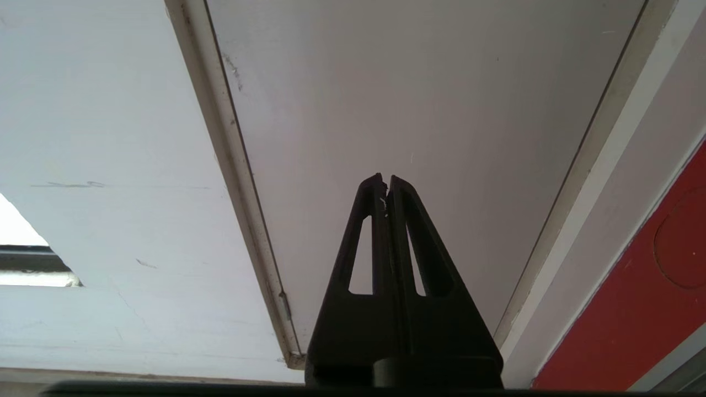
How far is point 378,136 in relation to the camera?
53.0 centimetres

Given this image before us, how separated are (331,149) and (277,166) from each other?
0.312 ft

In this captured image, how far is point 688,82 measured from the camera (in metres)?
0.42

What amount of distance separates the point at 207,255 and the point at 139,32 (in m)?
0.40

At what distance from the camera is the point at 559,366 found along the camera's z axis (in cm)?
80.2

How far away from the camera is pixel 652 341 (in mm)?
533

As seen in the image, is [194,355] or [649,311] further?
[194,355]

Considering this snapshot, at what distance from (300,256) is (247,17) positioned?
43.9cm

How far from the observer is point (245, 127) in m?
0.53

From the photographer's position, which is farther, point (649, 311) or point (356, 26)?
point (649, 311)

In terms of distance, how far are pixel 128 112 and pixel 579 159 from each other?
2.159 ft

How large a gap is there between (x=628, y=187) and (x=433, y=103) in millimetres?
315

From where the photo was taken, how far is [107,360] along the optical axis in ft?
3.42

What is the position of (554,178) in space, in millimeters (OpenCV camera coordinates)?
(314, -36, 560)

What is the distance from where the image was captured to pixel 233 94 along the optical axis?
499mm

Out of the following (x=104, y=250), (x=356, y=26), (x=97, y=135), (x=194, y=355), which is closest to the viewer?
(x=356, y=26)

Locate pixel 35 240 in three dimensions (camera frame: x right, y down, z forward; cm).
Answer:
(-72.7, 8.9, 81.5)

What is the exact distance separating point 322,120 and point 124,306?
689 millimetres

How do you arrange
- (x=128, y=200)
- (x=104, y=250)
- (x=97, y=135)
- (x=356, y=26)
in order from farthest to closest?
(x=104, y=250) → (x=128, y=200) → (x=97, y=135) → (x=356, y=26)

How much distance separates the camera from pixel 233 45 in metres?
0.46

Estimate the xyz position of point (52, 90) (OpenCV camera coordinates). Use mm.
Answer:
(-406, -151, 482)

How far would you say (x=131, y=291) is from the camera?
79.4cm

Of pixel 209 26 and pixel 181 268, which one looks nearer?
pixel 209 26
